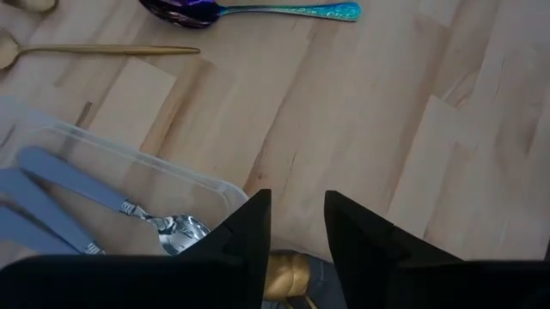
Q: How much distance separates the camera from point (85, 75) in centimetres? Just the number.
A: 22.9
Q: Camera-to-point (387, 192) range in centimetres? Just the number.
A: 27.6
Q: For the log: distance between point (258, 275) and point (264, 268) in centimetres? Just the number.
A: 1.4
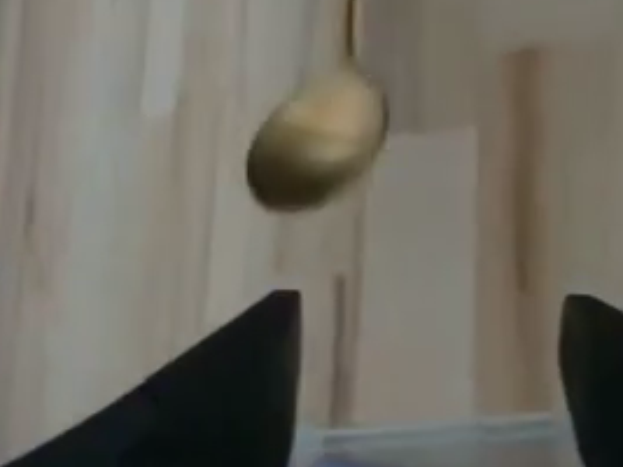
Q: How much distance separates the camera from point (428, 279) in centimetres? Just the number.
A: 25.6
Q: Camera-to-point (47, 66) range in centimetres? Just the number.
A: 38.6
Q: For the log: distance between point (428, 279) and point (80, 377) in centimetres? Just the number.
A: 16.9
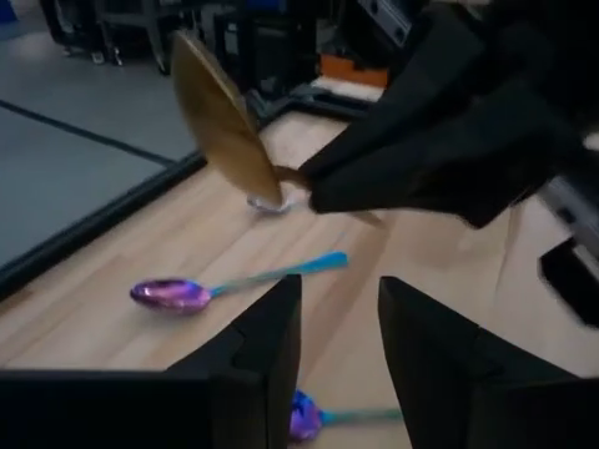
Q: How much distance separates the camera from point (443, 270) in centimetres? Just the number.
A: 40.4
Q: Camera-to-point (8, 313) range in centimetres? Just the number.
A: 35.7
Q: For the log: distance between point (240, 288) and point (8, 313) in centimetres? Just the number.
A: 20.2
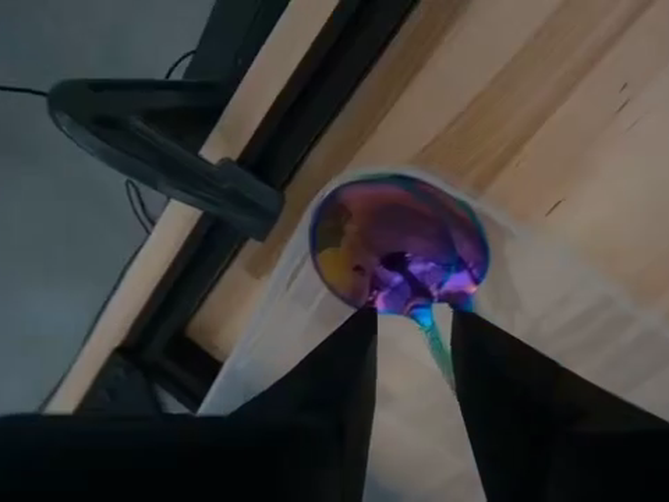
Q: How much distance separates the camera from point (233, 301) in centimetres? Just the number.
A: 22.9
Q: Camera-to-point (551, 310) range in centimetres? Just the number.
A: 18.7
Q: For the log: distance between point (59, 184) and point (567, 124) in centimetres? Just the number.
A: 136.0
